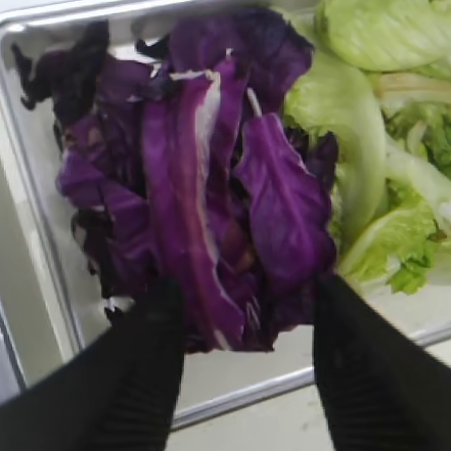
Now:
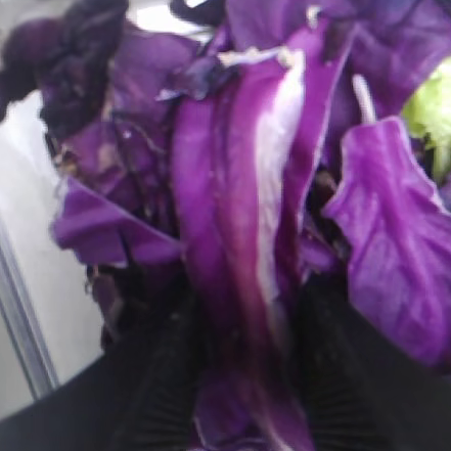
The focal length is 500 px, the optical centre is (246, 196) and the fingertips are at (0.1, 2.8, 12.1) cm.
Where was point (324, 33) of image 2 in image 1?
[235, 63]
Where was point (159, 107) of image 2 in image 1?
[127, 105]
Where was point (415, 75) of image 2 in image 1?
[283, 86]
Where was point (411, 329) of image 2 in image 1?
[291, 251]
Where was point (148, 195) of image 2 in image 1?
[119, 160]
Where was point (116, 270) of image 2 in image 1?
[96, 213]
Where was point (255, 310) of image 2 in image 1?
[195, 230]
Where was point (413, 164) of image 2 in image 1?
[286, 142]
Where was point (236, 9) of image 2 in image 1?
[175, 47]
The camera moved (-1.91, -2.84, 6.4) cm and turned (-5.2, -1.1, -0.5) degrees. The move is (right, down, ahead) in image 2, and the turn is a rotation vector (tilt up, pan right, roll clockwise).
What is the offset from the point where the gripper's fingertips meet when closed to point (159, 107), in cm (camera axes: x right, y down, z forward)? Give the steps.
Same point in image 1: (127, 105)
Lens distortion: small
Without the rotation = (127, 105) rotated by (5.2, 1.1, 0.5) degrees = (136, 57)
Disparity in y = 57 - 107 = -50 px
Pixels from centre = 57 - 196 = -139 px
Depth = (focal length * move down - pixels from centre * move ahead) / disparity = (500 * (-2.84) - (-139) * 6.4) / (-50) = (-1420 - (-889.6)) / (-50) = -530.4 / (-50) = 10.6 cm
Right of the camera = (x - centre x) * depth / focal length = (159 - 246) * 10.6 / 500 = -1.8 cm
Down from the camera = (y - centre y) * depth / focal length = (107 - 196) * 10.6 / 500 = -1.9 cm
From the fingertips = (right, down, depth) - fingertips = (-1.8, -1.9, 10.6) - (0.1, 2.8, 12.1) = (-1.9, -4.7, -1.5) cm
Would closing now pinch that exact spot? no
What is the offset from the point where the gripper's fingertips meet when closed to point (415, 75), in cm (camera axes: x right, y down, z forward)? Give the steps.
Same point in image 1: (283, 86)
Lens distortion: small
Without the rotation = (283, 86) rotated by (5.2, 1.1, 0.5) degrees = (295, 37)
Disparity in x = 295 - 415 = -120 px
Pixels from centre = 295 - 246 = 49 px
Depth = (focal length * move right - pixels from centre * move ahead) / disparity = (500 * (-1.91) - 49 * 6.4) / (-120) = (-955 - 313.6) / (-120) = -1268.6 / (-120) = 10.6 cm
Right of the camera = (x - centre x) * depth / focal length = (415 - 246) * 10.6 / 500 = 3.6 cm
Down from the camera = (y - centre y) * depth / focal length = (75 - 196) * 10.6 / 500 = -2.6 cm
From the fingertips = (right, down, depth) - fingertips = (3.6, -2.6, 10.6) - (0.1, 2.8, 12.1) = (3.5, -5.4, -1.5) cm
Would closing now pinch that exact spot? no
